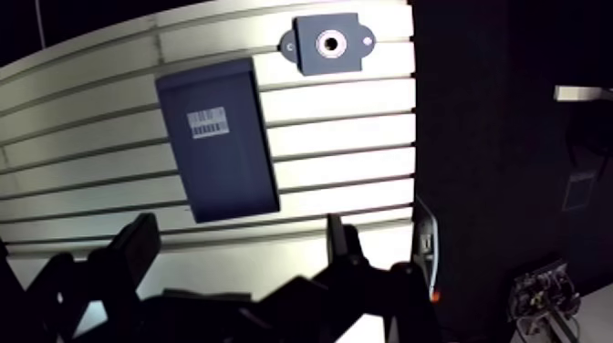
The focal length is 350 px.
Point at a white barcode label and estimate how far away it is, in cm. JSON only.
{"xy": [207, 120], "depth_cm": 44.2}
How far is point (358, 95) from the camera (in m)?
0.446
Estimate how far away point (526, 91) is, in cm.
142.7
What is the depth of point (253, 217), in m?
0.519
